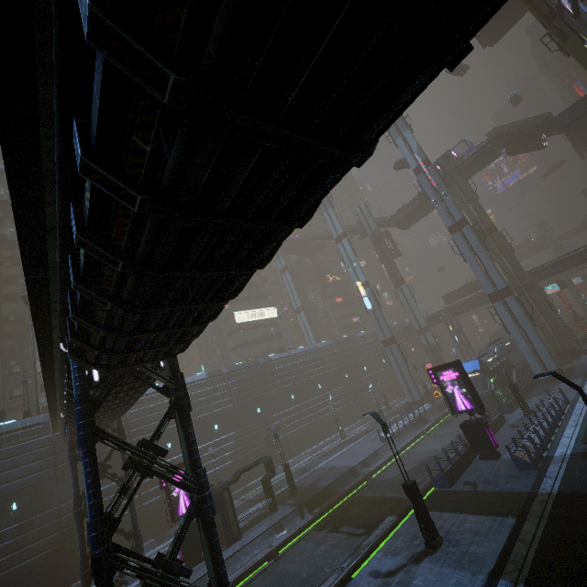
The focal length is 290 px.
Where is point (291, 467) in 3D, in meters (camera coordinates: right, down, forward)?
(-0.27, 20.62, 34.81)

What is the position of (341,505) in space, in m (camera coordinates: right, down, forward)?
(3.61, 15.90, 21.98)

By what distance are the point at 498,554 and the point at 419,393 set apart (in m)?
30.7

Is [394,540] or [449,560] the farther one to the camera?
[394,540]

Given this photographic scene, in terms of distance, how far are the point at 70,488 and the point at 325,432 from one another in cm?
3048

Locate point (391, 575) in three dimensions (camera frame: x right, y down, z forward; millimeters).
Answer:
(3895, 11246, 11703)

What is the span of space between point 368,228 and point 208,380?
39.2m

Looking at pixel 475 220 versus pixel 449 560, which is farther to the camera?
pixel 475 220

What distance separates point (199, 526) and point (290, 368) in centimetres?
3677

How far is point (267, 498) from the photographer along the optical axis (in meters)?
23.5

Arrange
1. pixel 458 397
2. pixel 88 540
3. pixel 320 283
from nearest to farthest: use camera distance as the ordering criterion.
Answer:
pixel 88 540 < pixel 458 397 < pixel 320 283

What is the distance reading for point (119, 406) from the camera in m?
14.4

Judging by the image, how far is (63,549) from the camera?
2467cm

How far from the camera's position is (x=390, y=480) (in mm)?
23578

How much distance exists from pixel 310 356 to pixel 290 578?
3378 cm

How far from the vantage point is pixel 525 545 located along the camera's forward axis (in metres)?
10.7

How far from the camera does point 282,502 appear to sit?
2438 cm

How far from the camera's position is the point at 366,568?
12.7 m

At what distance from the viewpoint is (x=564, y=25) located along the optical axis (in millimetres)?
26453

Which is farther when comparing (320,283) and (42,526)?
(320,283)

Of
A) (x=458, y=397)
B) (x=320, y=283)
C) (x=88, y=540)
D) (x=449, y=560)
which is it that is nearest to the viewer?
(x=88, y=540)

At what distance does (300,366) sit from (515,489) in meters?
33.8

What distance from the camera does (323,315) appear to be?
7106 centimetres
